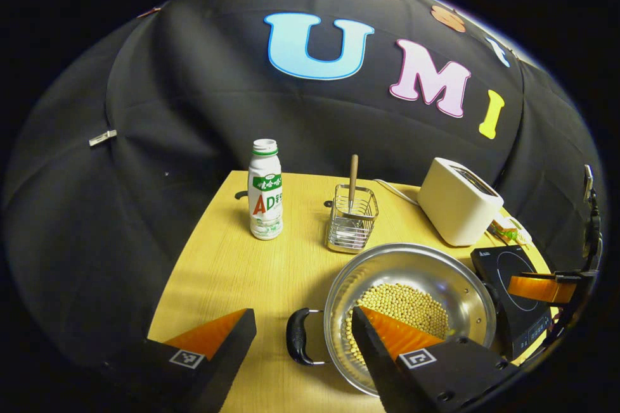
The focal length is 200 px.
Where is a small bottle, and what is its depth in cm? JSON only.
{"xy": [265, 208], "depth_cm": 33.1}
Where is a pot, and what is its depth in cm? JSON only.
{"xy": [414, 265], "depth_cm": 29.5}
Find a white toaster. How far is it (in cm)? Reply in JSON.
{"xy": [459, 201], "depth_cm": 36.2}
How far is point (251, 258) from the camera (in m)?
0.336
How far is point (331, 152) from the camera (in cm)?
62.8
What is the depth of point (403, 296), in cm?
28.3
